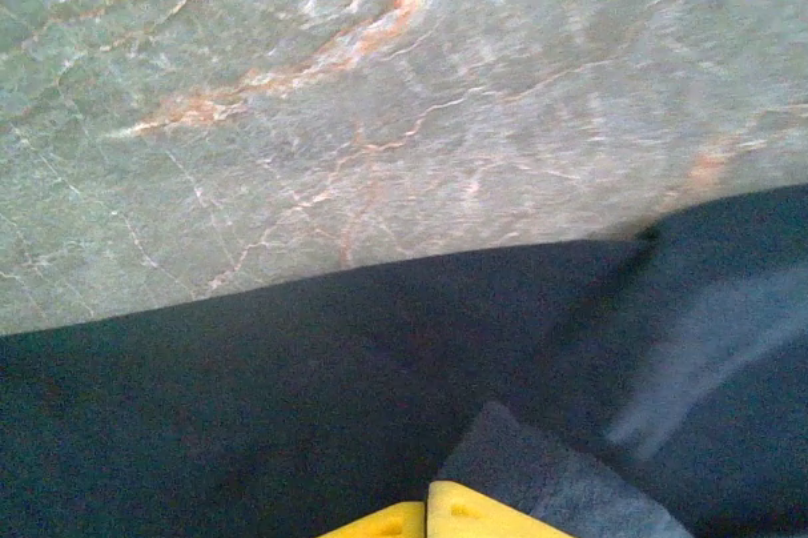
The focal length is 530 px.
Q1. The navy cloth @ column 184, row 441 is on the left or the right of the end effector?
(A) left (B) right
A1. A

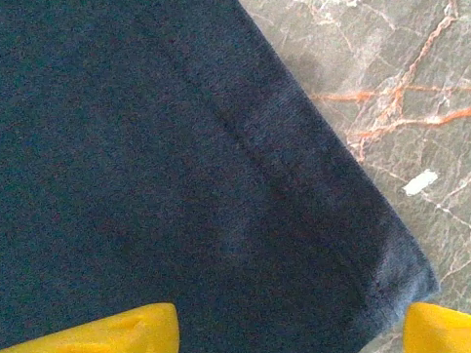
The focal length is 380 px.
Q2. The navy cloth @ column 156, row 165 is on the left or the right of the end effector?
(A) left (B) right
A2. A

